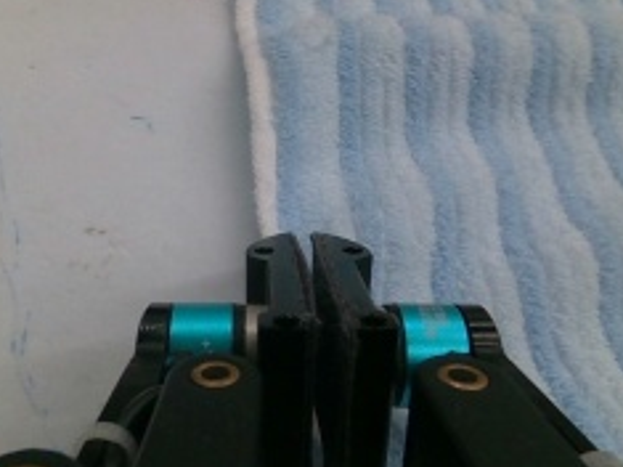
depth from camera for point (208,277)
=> Close to 11.9 cm.
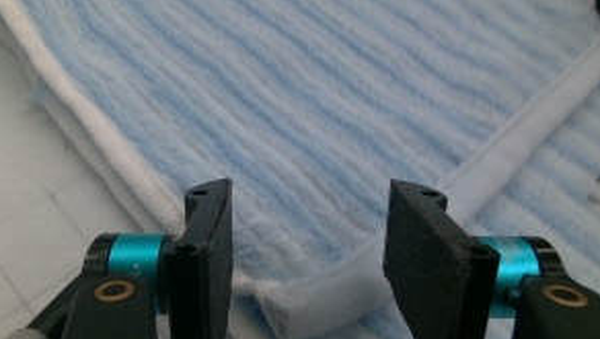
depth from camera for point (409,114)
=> Close to 16.9 cm.
